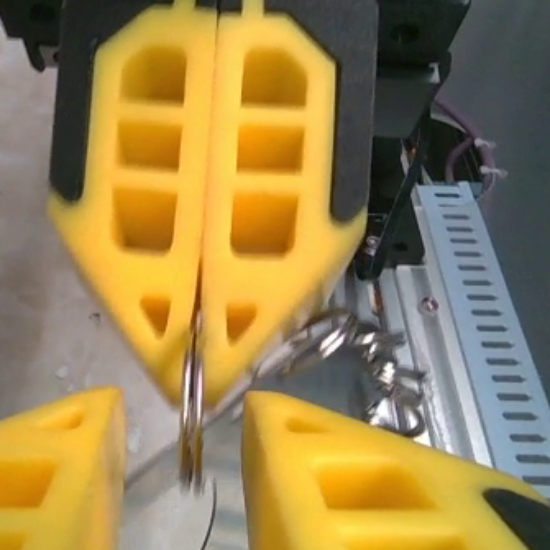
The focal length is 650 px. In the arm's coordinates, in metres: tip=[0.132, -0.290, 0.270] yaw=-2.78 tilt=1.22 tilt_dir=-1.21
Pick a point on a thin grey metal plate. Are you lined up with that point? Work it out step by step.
Thin grey metal plate: at (524, 442)
Going straight down, the gripper lands at: (185, 421)
Gap right in the picture ≈ 0.181 m
Gap up in the picture ≈ 0.099 m, ignoring height (the point only appears below the landing spot because of the viewpoint)
Picture right, in the arm's axes = (cos(yaw), sin(yaw)) = (cos(-2.78), sin(-2.78)) = (-0.935, -0.354)
Picture up, in the arm's axes = (-sin(yaw), cos(yaw)) = (0.354, -0.935)
Move = gap right × picture right + gap up × picture up = 0.181 × (-0.935, -0.354) + 0.099 × (0.354, -0.935) = (-0.134, -0.157) m
New position = tip + move = (0.132, -0.290) + (-0.134, -0.157) = (-0.002, -0.447) m
Length of the move = √((-0.134)² + (-0.157)²) = 0.206 m
Lined up (within 0.02 m)? 0.206 ≥ 0.02, so no
